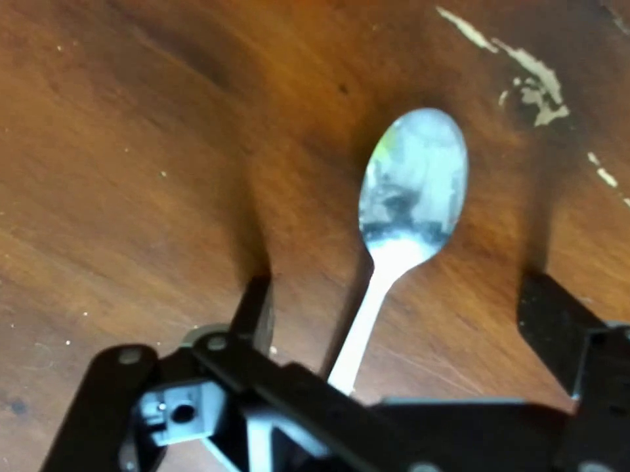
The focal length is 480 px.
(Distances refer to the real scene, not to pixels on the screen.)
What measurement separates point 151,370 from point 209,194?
63mm

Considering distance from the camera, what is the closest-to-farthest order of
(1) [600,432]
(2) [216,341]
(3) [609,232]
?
(1) [600,432], (2) [216,341], (3) [609,232]

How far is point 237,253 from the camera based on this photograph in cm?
15.6

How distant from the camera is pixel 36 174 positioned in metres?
0.145

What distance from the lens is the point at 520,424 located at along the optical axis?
9.0 centimetres

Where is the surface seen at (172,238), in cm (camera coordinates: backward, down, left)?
(-15.4, 0.1, 4.6)

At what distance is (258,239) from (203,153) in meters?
0.032

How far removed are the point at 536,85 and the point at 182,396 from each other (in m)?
0.131

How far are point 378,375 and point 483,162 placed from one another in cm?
8.2

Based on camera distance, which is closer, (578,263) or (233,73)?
(233,73)

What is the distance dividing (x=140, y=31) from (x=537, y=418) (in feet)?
0.447

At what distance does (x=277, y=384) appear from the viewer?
9.1cm

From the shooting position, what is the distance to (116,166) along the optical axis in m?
0.146

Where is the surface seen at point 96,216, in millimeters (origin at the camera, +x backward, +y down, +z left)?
(-150, -6, 69)

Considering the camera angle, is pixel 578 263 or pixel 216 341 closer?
pixel 216 341

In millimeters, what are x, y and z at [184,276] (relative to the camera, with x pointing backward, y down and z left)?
(-158, 14, 43)

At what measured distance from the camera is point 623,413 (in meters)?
0.084

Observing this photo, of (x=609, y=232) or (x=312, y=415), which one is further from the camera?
(x=609, y=232)

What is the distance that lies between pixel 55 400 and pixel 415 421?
140 mm

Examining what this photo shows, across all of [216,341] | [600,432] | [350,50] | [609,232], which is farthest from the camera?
[609,232]

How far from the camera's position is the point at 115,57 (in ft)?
0.447

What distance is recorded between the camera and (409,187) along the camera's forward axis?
14.2cm

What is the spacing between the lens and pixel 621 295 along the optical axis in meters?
0.167
